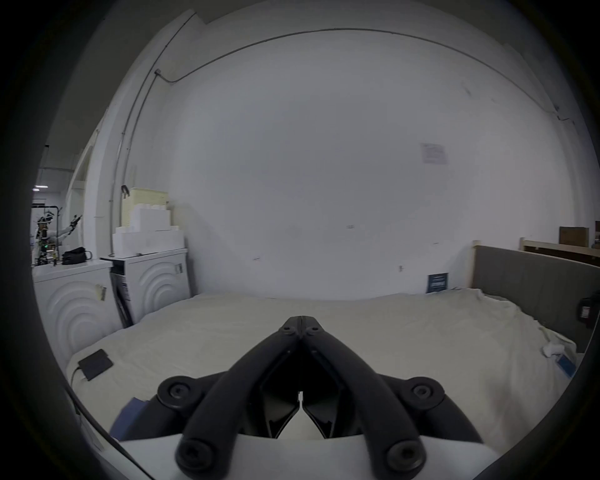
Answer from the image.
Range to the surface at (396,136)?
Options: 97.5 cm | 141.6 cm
97.5 cm
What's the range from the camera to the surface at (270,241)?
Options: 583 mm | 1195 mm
1195 mm
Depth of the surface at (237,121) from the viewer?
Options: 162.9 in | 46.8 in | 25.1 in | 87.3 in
46.8 in
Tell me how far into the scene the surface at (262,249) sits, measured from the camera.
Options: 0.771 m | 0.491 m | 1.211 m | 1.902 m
1.211 m
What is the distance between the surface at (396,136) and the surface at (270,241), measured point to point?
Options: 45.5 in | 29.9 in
45.5 in
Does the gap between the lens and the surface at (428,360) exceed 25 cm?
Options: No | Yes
Yes
